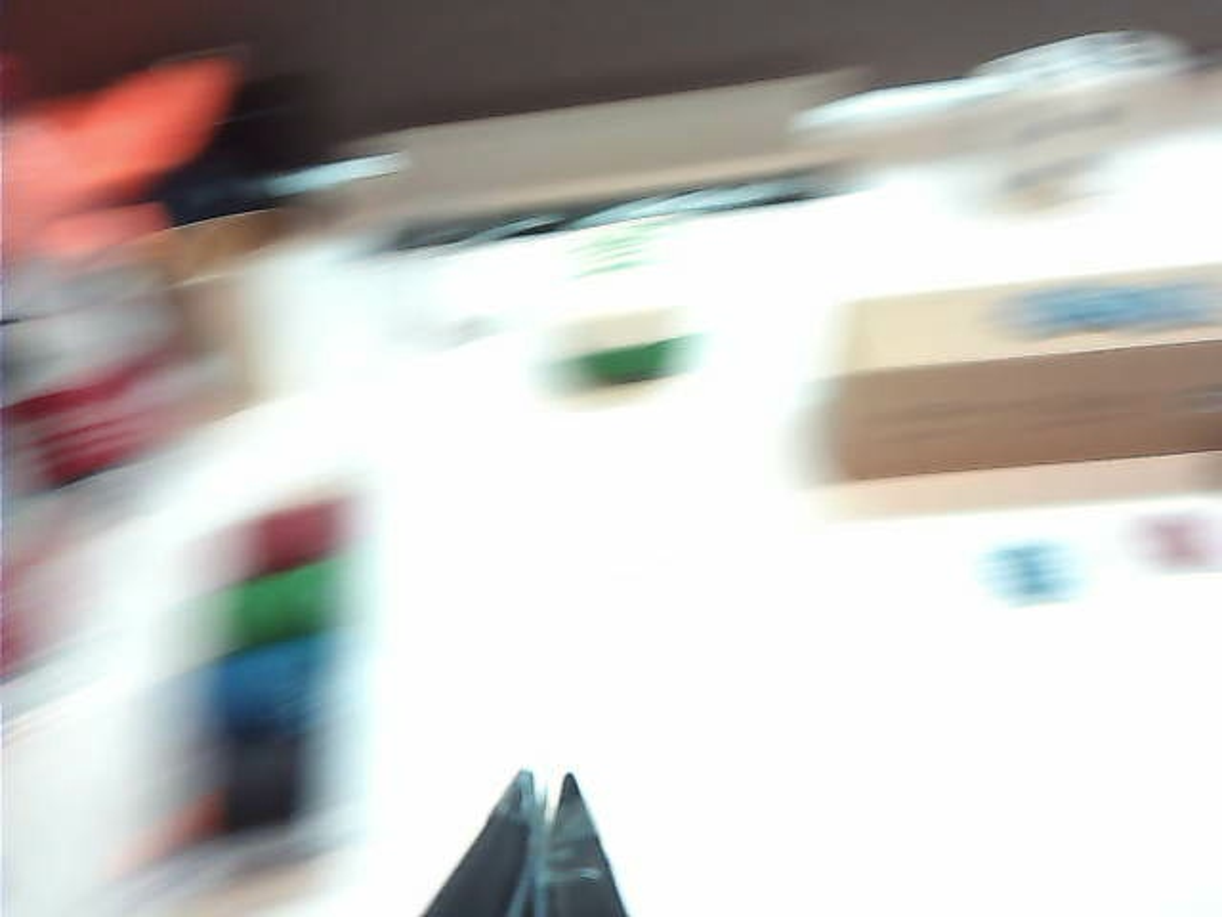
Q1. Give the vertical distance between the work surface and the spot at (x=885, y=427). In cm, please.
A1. 3.5 cm

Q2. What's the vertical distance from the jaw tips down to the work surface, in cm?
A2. 22.2 cm

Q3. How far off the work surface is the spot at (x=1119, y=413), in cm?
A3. 3.1 cm

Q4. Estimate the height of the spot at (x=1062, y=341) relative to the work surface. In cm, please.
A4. 6.6 cm

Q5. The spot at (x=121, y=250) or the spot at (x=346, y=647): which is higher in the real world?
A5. the spot at (x=121, y=250)

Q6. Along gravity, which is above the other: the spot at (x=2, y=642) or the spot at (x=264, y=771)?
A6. the spot at (x=264, y=771)

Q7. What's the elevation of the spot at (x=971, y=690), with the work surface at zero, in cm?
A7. 0.0 cm

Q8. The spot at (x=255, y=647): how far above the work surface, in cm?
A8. 3.4 cm

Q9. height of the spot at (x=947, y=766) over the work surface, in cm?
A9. 0.0 cm

